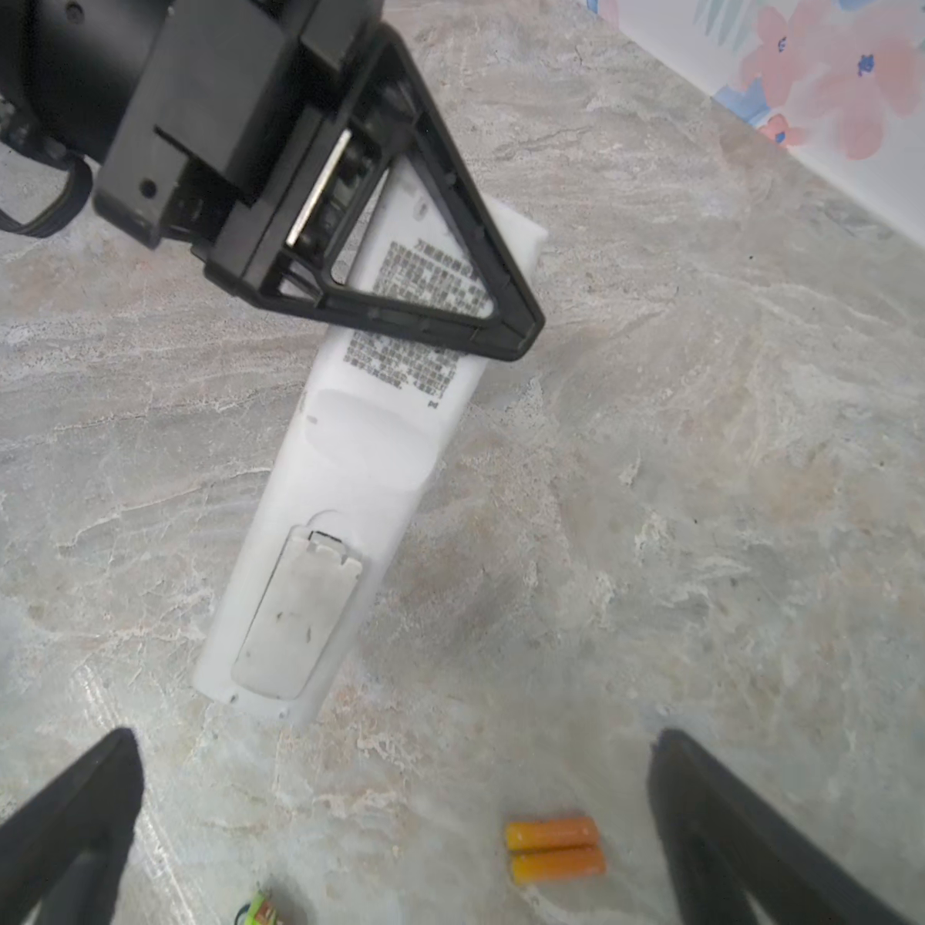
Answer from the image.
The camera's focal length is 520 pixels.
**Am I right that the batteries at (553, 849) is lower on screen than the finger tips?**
yes

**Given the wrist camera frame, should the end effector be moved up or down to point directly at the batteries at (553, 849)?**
down

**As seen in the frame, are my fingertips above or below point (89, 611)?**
below

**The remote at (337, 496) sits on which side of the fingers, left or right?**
left

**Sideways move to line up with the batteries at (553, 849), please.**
7.4cm right

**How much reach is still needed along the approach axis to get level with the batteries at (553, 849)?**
7.6cm

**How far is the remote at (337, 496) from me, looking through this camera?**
16.4cm

